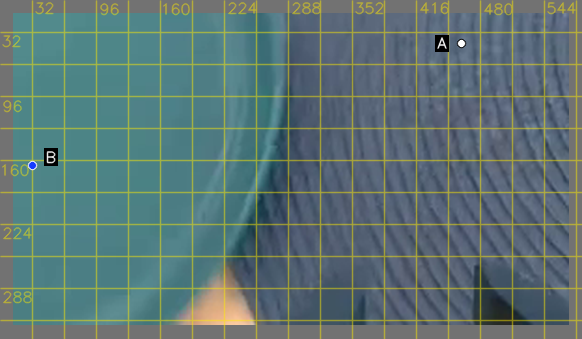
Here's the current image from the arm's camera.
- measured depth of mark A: 18.4 centimeters.
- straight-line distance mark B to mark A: 14.5 centimeters.
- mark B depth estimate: 21.1 centimeters.
